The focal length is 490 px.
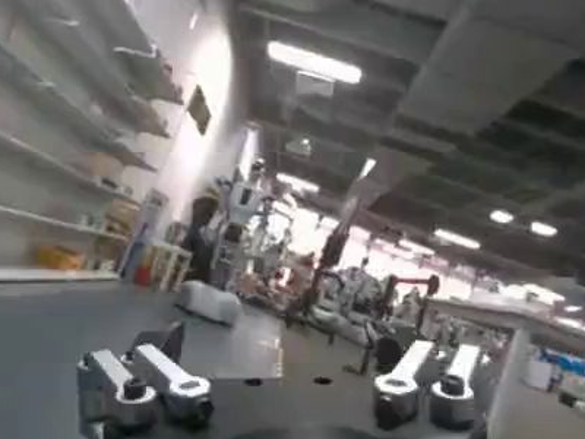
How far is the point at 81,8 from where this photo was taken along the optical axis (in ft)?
8.718

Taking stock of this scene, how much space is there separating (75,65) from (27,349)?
179.3 cm

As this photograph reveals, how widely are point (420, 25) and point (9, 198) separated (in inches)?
184.37

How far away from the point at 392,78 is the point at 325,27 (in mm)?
1117

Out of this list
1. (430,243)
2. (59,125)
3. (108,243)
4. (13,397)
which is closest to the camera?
(13,397)

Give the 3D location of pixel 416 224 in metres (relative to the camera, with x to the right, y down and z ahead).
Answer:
(2.085, 0.089, 8.428)

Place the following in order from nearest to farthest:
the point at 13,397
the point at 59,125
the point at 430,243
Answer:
the point at 13,397 < the point at 59,125 < the point at 430,243

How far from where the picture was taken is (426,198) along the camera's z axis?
8659mm

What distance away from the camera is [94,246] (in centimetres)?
385.4

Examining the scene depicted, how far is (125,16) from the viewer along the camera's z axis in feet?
9.097

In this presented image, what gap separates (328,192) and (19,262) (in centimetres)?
617.3

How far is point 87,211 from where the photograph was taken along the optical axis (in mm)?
3567

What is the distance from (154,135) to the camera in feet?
14.380

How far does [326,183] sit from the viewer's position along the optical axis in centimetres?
863.1

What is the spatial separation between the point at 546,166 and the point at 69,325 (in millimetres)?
6475

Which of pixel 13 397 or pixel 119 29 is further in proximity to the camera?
pixel 119 29

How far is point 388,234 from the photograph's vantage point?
8.378 m

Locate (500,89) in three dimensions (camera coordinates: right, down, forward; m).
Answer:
(2.061, -1.285, 4.958)

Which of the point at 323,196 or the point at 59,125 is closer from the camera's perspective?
the point at 59,125

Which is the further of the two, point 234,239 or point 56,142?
point 234,239

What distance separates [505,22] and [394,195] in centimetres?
489.7

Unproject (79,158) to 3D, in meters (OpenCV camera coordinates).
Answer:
(-1.488, -0.423, 3.274)

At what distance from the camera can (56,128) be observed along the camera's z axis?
2844mm
